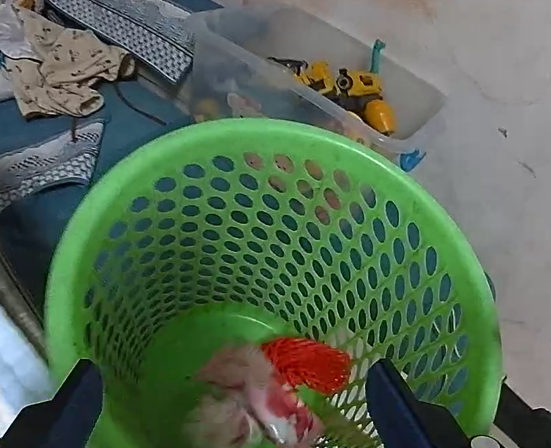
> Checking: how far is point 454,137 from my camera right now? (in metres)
0.778 metres from the camera.
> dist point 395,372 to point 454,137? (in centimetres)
Best guess: 78.2 centimetres.
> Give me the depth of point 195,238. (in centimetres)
It's roughly 33.7 centimetres from the lens.
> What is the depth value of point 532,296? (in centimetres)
I'd estimate 80.1 centimetres.
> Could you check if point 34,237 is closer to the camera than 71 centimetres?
yes
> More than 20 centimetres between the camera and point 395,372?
no
